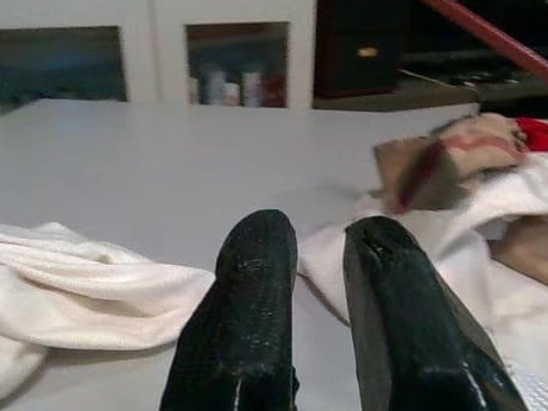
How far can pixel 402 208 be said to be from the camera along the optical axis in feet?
1.018

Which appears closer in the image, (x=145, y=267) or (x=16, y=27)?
(x=145, y=267)

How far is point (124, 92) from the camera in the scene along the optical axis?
42.24 inches

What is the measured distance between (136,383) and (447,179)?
200mm

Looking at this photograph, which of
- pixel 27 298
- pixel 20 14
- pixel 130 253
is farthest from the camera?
pixel 20 14

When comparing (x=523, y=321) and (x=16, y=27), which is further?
(x=16, y=27)

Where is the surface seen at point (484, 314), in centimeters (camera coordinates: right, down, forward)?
(12.1, 6.3, 27.4)

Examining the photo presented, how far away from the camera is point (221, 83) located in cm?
121.7

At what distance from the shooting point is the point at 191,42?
1.134 m

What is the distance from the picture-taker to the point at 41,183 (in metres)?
0.496

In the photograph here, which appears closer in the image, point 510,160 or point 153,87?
point 510,160

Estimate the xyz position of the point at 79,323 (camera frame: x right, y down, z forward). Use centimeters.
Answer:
(-10.4, 6.3, 25.8)

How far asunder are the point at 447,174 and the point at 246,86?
1.034 m

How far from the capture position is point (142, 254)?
1.200ft

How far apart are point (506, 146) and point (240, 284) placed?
27.3 cm

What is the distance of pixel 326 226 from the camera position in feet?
1.340

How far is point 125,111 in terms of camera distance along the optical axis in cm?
82.6

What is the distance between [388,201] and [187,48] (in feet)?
2.861

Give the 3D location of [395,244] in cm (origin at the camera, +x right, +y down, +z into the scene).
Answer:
(2.0, 0.7, 8.0)

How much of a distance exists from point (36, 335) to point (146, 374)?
59 millimetres

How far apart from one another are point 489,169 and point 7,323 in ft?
0.906

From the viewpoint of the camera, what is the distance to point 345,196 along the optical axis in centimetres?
46.8

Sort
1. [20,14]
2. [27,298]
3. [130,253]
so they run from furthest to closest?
[20,14]
[130,253]
[27,298]
